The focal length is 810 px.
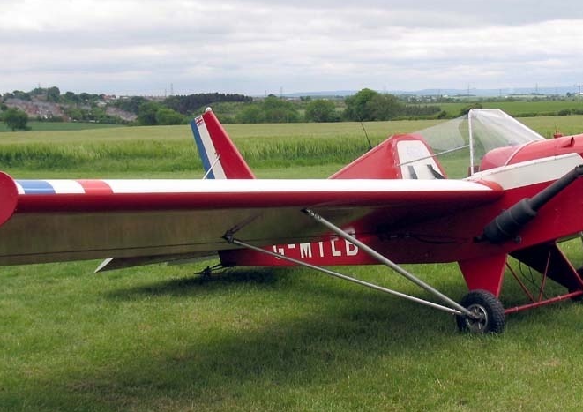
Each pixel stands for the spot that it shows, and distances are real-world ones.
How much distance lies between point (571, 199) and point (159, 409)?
11.9ft

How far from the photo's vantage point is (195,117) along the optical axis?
10.2 metres

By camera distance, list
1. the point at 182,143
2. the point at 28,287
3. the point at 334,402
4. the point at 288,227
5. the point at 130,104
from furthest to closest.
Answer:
the point at 130,104
the point at 182,143
the point at 28,287
the point at 288,227
the point at 334,402

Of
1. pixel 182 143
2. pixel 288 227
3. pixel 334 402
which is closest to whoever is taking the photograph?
pixel 334 402

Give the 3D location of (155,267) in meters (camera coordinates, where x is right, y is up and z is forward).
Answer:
(-1.74, -0.79, 10.50)

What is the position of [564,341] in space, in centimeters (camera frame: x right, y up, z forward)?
(213, -106, 627)

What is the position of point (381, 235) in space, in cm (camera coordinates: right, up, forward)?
(84, -28, 752)

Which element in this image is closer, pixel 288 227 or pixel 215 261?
pixel 288 227

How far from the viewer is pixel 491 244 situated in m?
6.83

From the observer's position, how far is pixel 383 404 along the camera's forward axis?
5135 millimetres

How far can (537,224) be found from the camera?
665 cm

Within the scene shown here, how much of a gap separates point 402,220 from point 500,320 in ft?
4.26

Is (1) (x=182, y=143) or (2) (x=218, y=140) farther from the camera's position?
(1) (x=182, y=143)

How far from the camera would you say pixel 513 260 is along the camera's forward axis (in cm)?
972

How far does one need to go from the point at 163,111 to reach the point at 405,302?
51.3m

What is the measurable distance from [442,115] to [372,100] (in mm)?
9250

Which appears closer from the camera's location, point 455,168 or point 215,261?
point 455,168

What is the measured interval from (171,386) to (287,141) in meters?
26.7

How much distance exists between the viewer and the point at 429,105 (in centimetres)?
4102

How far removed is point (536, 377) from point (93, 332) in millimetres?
3895

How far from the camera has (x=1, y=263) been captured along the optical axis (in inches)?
205

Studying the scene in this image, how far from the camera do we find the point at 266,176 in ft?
81.2

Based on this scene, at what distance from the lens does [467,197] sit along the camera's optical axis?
21.8ft
